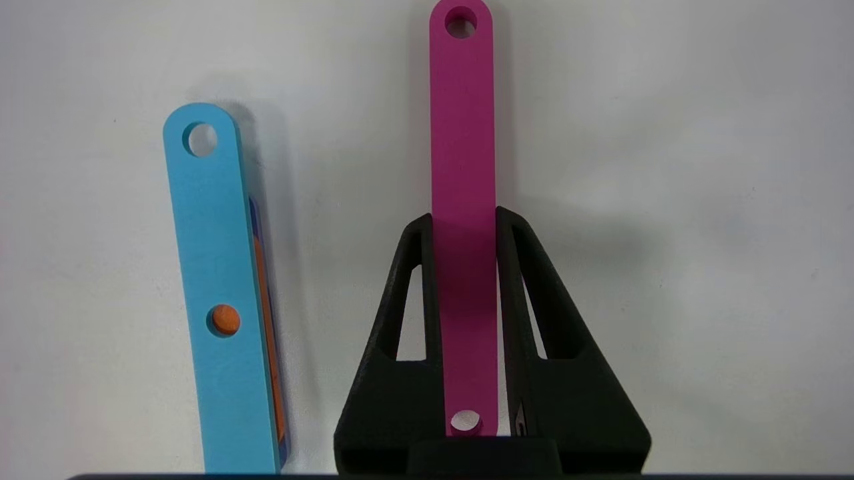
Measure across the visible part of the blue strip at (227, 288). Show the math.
Physical span: about 2.0 cm
Edges: (185, 294), (257, 285)
Apparent span = sqrt((257 - 185)^2 + (294 - 285)^2) = 73 px
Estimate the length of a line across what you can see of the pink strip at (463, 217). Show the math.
Physical span: about 1.7 cm
Edges: (432, 218), (495, 217)
Apparent span = sqrt((495 - 432)^2 + (218 - 217)^2) = 63 px
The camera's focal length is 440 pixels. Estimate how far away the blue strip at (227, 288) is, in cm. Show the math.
Depth = focal length * physical span / apparent span = 440 * 2.0 / 73 = 12.1 cm
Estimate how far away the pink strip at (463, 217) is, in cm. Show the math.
Depth = focal length * physical span / apparent span = 440 * 1.7 / 63 = 11.9 cm
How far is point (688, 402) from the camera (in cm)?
13.3
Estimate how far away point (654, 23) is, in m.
0.129
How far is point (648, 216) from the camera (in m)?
0.131
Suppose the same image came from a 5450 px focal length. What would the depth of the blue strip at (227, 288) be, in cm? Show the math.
Depth = focal length * physical span / apparent span = 5450 * 2.0 / 73 = 149.3 cm
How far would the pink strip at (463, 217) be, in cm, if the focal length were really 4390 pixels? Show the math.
Depth = focal length * physical span / apparent span = 4390 * 1.7 / 63 = 118.5 cm
